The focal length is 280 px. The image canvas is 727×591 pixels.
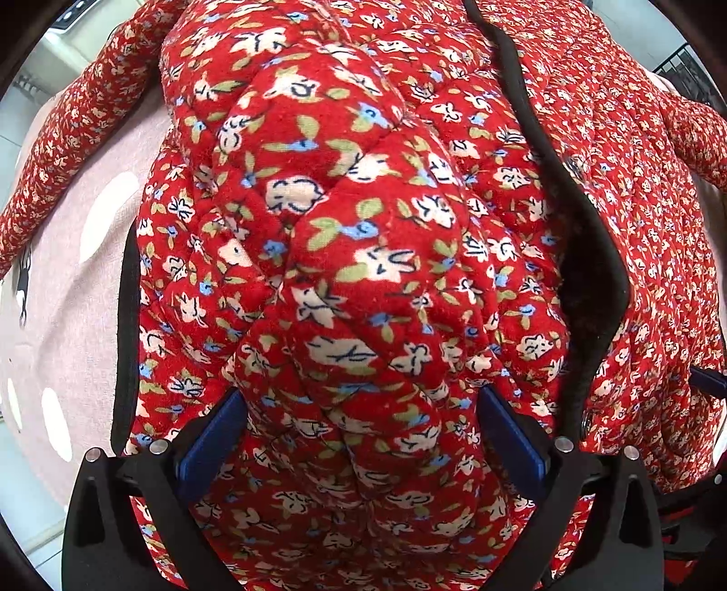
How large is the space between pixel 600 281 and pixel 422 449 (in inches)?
4.40

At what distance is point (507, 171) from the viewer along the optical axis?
0.360 ft

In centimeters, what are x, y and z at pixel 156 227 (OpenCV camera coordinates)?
(-10.5, -4.2, 11.2)

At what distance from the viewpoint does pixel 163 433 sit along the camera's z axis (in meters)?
0.110

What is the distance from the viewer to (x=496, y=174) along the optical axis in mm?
111

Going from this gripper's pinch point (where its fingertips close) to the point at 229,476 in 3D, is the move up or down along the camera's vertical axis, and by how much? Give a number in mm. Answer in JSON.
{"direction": "down", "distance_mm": 42}

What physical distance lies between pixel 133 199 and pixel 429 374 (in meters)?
0.235

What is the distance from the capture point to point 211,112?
0.070 metres

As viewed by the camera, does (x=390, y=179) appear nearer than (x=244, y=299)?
Yes

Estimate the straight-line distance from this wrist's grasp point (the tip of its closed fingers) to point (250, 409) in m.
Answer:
0.054

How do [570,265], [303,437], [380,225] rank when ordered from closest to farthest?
[380,225]
[303,437]
[570,265]

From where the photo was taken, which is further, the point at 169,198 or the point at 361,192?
the point at 169,198

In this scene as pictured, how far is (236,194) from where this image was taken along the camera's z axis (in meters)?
0.069

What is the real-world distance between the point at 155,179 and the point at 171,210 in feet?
0.098

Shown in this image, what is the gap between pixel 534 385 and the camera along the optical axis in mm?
108

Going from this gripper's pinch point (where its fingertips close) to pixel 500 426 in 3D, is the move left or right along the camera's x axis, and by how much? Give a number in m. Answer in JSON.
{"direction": "right", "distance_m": 0.050}

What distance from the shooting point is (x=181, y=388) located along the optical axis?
11.4cm

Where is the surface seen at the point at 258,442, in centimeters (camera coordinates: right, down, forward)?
(-4.4, 5.8, 10.5)

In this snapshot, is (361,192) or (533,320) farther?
(533,320)

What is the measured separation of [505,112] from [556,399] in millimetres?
153

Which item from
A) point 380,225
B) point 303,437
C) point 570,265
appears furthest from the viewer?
point 570,265

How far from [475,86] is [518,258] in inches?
3.96

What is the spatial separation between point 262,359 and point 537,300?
0.373ft

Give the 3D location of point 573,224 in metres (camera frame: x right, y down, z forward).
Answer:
(0.104, -0.041, 0.104)

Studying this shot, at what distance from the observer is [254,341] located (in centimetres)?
8.8

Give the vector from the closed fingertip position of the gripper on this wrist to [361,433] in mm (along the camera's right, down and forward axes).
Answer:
(0, 4, -49)

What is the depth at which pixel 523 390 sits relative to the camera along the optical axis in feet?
0.359
